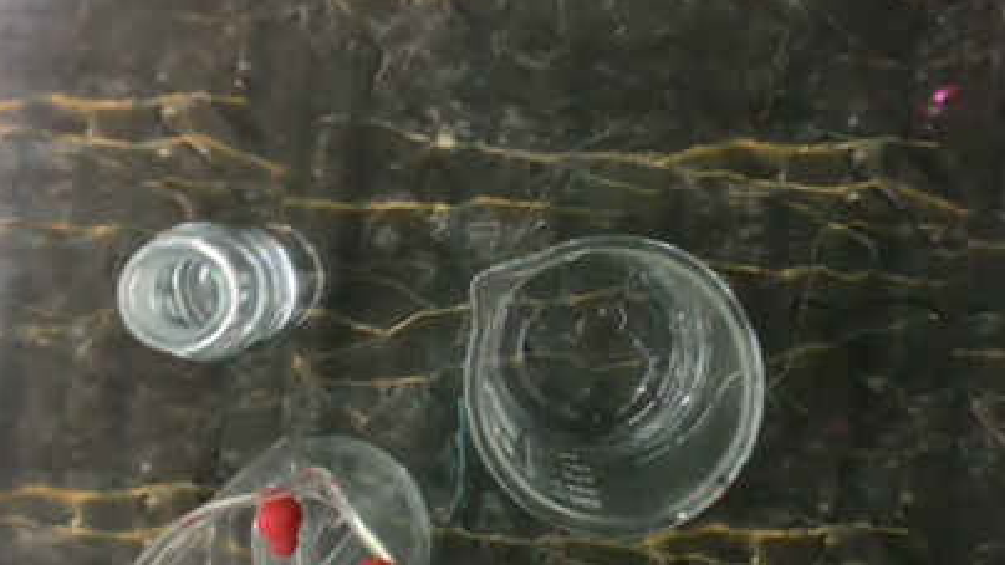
- estimated width of the vial: 4.3 centimetres
